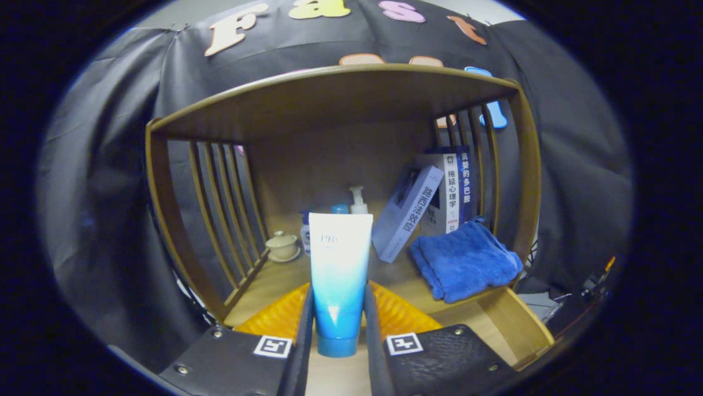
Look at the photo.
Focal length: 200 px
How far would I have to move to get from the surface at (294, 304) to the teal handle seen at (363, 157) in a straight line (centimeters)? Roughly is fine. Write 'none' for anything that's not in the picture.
none
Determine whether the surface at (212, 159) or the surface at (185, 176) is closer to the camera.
the surface at (212, 159)
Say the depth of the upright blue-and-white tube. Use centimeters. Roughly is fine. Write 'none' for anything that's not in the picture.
12 centimeters
